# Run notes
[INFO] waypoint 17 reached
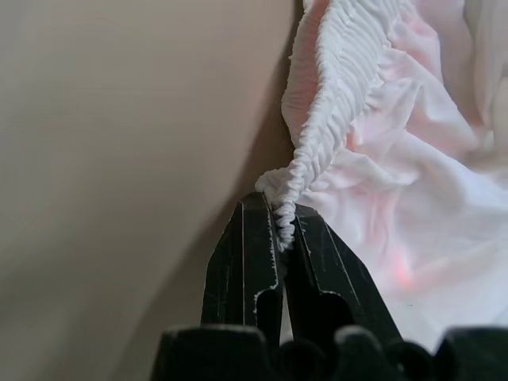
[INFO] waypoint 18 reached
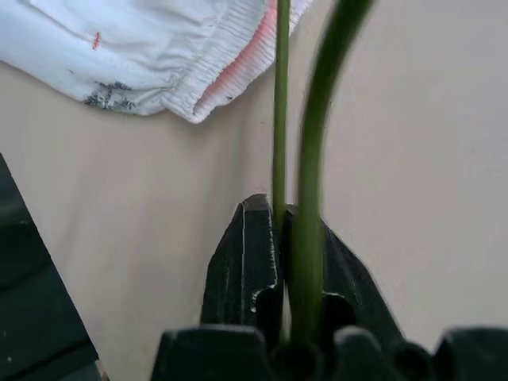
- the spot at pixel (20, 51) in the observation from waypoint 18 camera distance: 153 millimetres
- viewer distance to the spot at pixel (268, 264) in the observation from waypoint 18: 65 millimetres
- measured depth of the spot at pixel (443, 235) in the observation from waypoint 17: 128 millimetres
